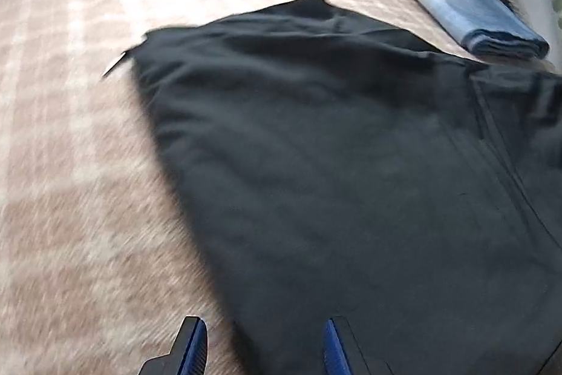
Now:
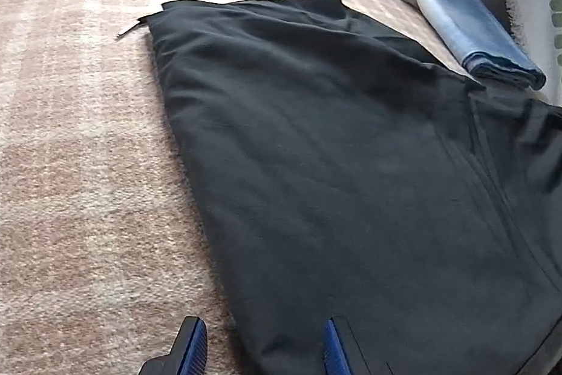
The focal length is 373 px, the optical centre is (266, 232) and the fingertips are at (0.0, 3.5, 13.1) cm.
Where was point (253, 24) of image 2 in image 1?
[235, 41]
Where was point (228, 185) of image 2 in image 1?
[222, 215]
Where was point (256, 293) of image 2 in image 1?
[258, 321]
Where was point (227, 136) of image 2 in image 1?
[218, 165]
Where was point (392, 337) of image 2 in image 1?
[400, 344]
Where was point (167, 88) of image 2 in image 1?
[155, 123]
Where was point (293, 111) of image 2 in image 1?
[285, 126]
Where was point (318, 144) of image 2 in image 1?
[313, 157]
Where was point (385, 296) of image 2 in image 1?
[390, 304]
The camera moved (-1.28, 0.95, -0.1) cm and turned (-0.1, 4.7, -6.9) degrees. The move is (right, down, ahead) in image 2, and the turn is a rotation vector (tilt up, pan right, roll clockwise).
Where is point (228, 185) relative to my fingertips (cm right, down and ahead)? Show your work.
In image 1: (222, 215)
Lens distortion: small
With the camera's turn undone = (222, 215) rotated by (0.1, -4.7, 6.9) degrees = (193, 207)
Disparity in x = 193 - 228 = -35 px
Pixels from centre = 193 - 266 = -73 px
Depth = (focal length * move right - pixels from centre * move ahead) / disparity = (373 * (-1.28) - (-73) * (-0.1)) / (-35) = (-477.44 - 7.3) / (-35) = -484.74 / (-35) = 13.8 cm
Right of the camera = (x - centre x) * depth / focal length = (228 - 266) * 13.8 / 373 = -1.4 cm
Down from the camera = (y - centre y) * depth / focal length = (185 - 232) * 13.8 / 373 = -1.7 cm
Offset = (right, down, depth) - fingertips = (-1.4, -1.7, 13.8) - (0.0, 3.5, 13.1) = (-1.4, -5.2, 0.7) cm
Between the fingers? no
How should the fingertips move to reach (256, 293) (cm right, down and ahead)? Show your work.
In image 1: (258, 321)
Lens distortion: small
With the camera's turn undone = (258, 321) rotated by (0.1, -4.7, 6.9) degrees = (217, 317)
Disparity in x = 217 - 256 = -39 px
Pixels from centre = 217 - 266 = -49 px
Depth = (focal length * move right - pixels from centre * move ahead) / disparity = (373 * (-1.28) - (-49) * (-0.1)) / (-39) = (-477.44 - 4.9) / (-39) = -482.34 / (-39) = 12.4 cm
Right of the camera = (x - centre x) * depth / focal length = (256 - 266) * 12.4 / 373 = -0.3 cm
Down from the camera = (y - centre y) * depth / focal length = (293 - 232) * 12.4 / 373 = 2.0 cm
Offset = (right, down, depth) - fingertips = (-0.3, 2.0, 12.4) - (0.0, 3.5, 13.1) = (-0.3, -1.5, -0.7) cm
Between the fingers? maybe
